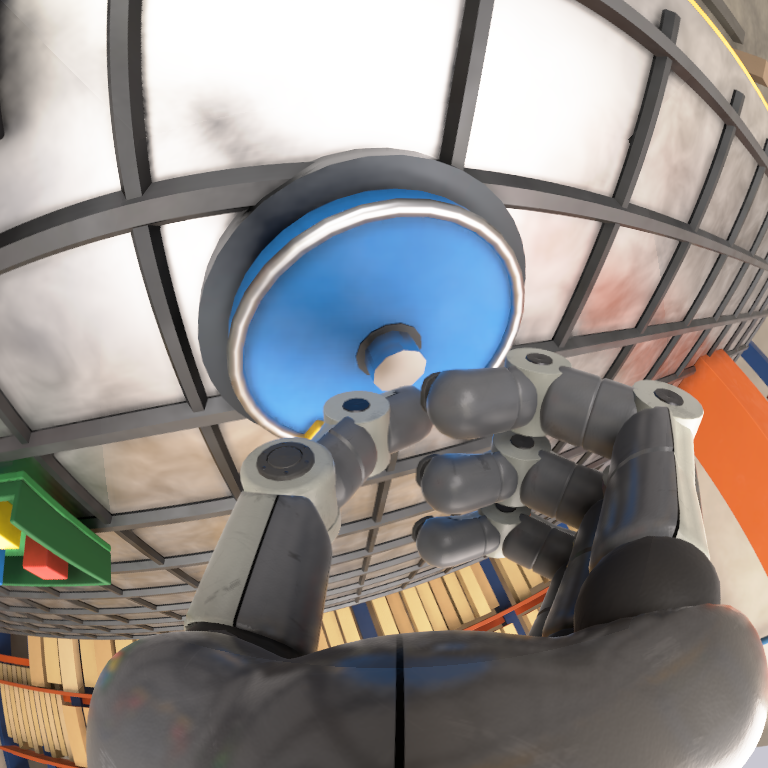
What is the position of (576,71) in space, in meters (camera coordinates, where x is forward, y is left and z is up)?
(0.122, -0.103, 0.167)

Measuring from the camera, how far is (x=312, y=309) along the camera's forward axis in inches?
5.96

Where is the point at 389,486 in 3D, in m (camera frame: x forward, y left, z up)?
(0.361, -0.006, -0.105)

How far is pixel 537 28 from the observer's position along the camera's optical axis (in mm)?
102

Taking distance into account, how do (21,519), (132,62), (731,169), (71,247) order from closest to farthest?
(132,62) → (71,247) → (21,519) → (731,169)

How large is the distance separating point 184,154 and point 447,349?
16.4cm

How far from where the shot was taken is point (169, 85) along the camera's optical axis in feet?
0.283

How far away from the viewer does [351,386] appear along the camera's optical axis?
19.6cm

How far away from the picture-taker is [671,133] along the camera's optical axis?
160 millimetres

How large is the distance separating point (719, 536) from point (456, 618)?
7.280 ft

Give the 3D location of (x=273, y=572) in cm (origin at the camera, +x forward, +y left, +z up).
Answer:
(6.8, 2.4, -4.1)

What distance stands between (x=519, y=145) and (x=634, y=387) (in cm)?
14.4

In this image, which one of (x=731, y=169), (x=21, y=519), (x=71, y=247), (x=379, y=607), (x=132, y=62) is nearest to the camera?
(x=132, y=62)

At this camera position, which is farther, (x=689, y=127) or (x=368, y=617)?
(x=368, y=617)

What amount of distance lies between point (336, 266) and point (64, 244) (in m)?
0.121

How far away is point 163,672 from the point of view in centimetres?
2.8

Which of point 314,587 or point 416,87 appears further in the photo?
point 416,87

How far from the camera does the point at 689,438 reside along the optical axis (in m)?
0.065

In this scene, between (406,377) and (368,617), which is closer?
(406,377)

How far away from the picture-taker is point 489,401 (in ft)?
0.302

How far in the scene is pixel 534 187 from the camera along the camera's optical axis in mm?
163

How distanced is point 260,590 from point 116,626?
101.6cm

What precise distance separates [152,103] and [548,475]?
197mm
